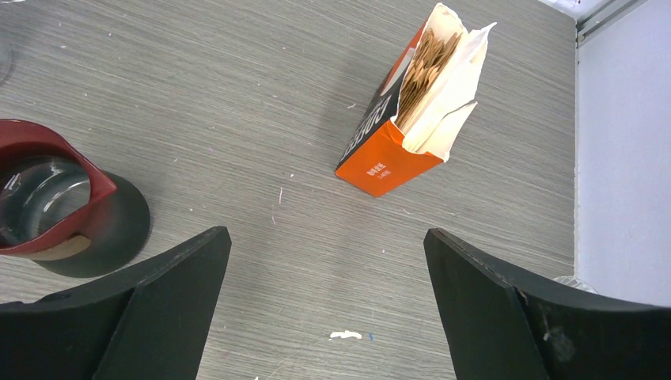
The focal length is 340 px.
In the left-right direction, how far is the red-rimmed cup near column 75, row 221 from the fingers, in mm?
=> Left: 138 millimeters
How far ahead of the fingertips, along the gripper's axis, is the red-rimmed cup near column 75, row 221, in mm?
=> 27 millimeters
